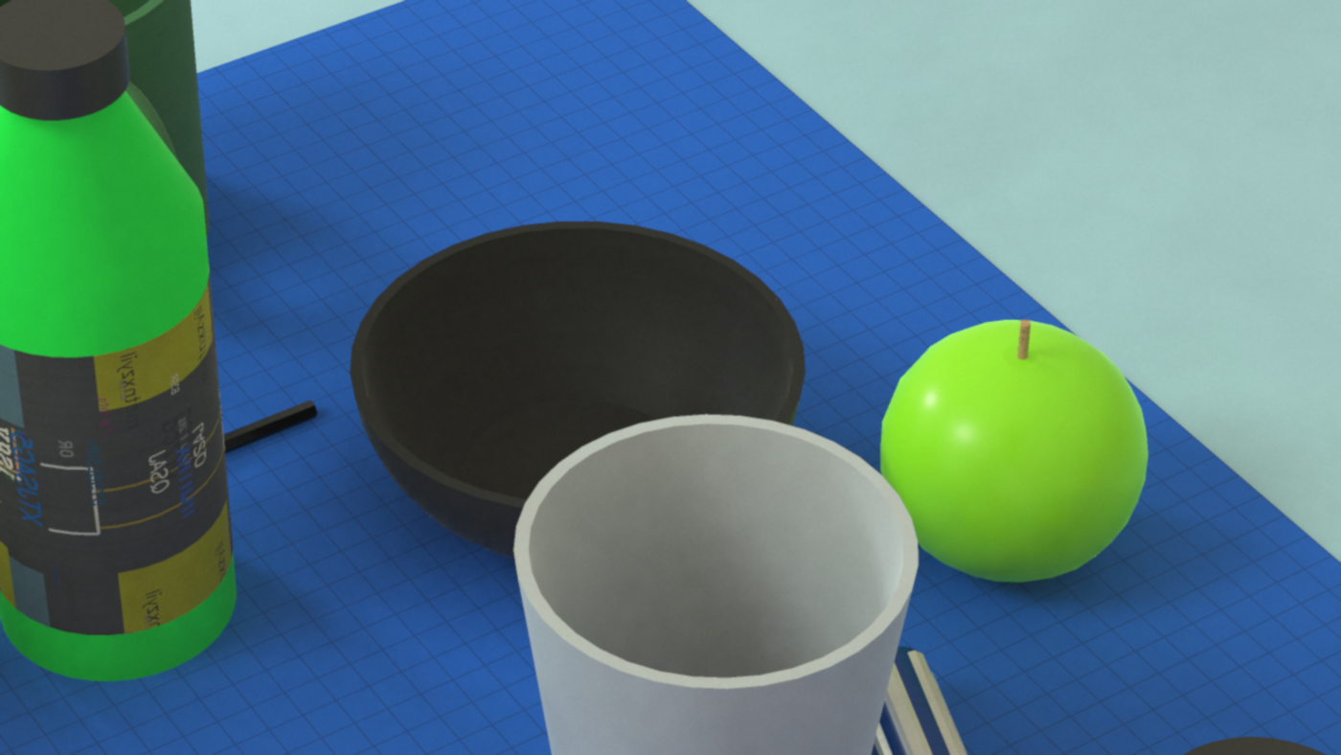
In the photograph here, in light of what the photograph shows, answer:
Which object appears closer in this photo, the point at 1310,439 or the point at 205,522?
the point at 205,522

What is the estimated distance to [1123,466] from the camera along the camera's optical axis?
876 millimetres

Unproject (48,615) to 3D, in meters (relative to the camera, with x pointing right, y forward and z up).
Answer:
(-0.145, 0.865, -0.055)

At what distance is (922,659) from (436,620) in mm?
119

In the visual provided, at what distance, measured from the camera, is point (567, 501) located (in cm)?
78.6

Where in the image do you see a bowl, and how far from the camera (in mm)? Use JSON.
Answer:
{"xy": [557, 359], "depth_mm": 950}

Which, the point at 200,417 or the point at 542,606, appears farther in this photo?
the point at 200,417

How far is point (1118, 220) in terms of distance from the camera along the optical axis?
1019 mm

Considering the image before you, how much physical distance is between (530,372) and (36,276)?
0.180m

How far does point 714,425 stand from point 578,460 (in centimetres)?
3.1

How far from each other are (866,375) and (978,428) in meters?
0.100

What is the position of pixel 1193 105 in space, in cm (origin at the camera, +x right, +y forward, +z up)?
(14.9, 106.1, 7.7)

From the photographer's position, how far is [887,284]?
3.261 feet

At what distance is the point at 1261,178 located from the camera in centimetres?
103.4

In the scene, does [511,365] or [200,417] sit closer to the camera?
[200,417]

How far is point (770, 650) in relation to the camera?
824mm

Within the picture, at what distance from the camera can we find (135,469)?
0.836 meters

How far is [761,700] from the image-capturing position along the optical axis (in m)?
0.738
